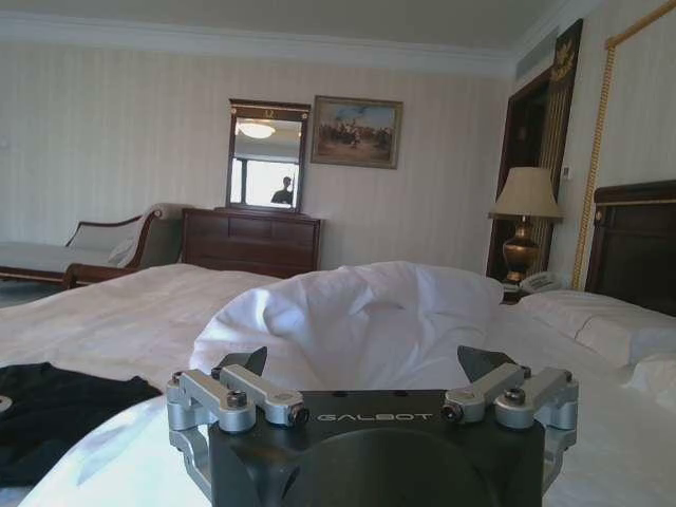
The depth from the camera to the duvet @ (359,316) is 2 ft.
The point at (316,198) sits 13 ft from the camera.
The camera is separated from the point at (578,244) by 8 ft.
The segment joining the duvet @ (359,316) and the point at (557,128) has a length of 9 ft.
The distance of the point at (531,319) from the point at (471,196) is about 7 ft.
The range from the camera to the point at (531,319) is 6 ft.
